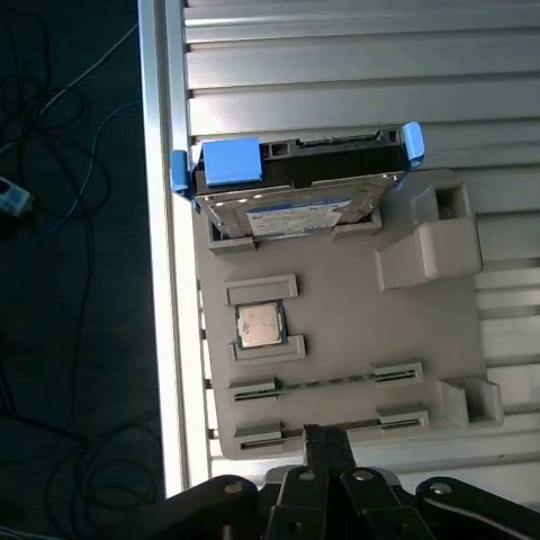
If a depth image from this camera shows near things brighter, would the processor chip at (259, 326) appear brighter than the disk? no
If the picture were mirrored top-to-bottom, would the processor chip at (259, 326) then sit nearer the bottom edge than the disk? no
If the robot shifts sideways to the camera's right, does it go toward or away from the grey holder tray at (407, 339)? toward
